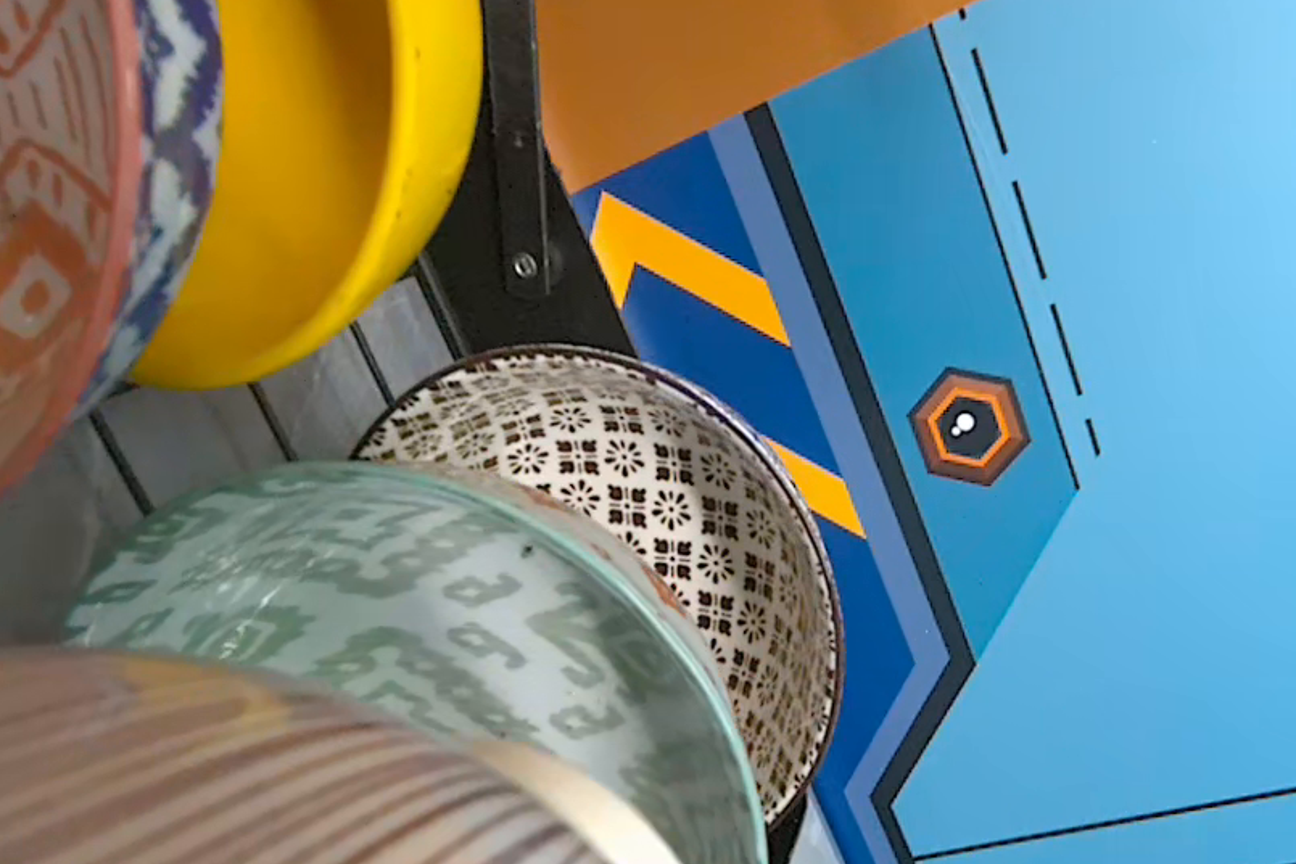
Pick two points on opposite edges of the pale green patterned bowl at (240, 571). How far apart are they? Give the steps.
Actual span: about 9.4 cm
Edges: (176, 502), (758, 807)
Span in the image = sqrt((758 - 176)^2 + (807 - 502)^2) = 657 px
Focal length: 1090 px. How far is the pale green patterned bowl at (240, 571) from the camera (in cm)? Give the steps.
Distance from the camera = focal length * actual span / span in the image = 1090 * 9.4 / 657 = 15.6 cm
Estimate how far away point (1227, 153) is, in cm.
36.7
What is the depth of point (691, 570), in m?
0.23
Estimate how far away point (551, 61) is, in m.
0.41
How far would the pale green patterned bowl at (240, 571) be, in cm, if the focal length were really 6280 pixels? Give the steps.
Distance from the camera = focal length * actual span / span in the image = 6280 * 9.4 / 657 = 89.9 cm
